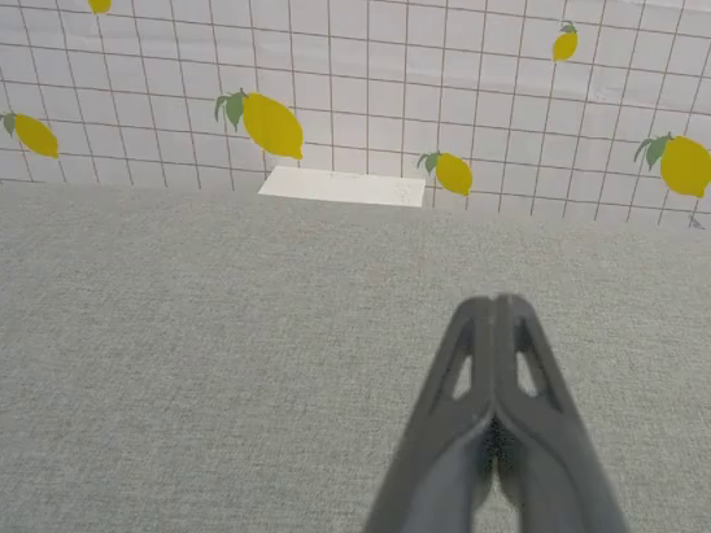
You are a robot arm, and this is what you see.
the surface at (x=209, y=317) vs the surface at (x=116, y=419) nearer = The surface at (x=116, y=419)
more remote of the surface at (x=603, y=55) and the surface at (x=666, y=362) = The surface at (x=603, y=55)
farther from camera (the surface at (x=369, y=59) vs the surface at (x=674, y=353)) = The surface at (x=369, y=59)
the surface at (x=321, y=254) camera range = 13.6 in
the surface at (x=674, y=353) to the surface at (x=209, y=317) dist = 8.3 in
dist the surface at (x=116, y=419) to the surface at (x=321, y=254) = 5.3 in
